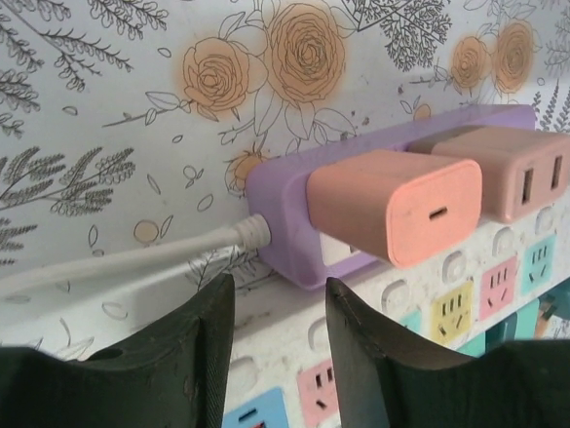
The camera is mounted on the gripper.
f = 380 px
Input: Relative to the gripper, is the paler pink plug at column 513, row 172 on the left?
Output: no
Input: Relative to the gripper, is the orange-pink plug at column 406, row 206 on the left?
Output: no
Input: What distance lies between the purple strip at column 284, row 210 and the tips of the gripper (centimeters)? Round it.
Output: 3 cm away.
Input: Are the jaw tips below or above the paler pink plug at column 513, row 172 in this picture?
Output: The jaw tips appear below the paler pink plug at column 513, row 172 in the picture.
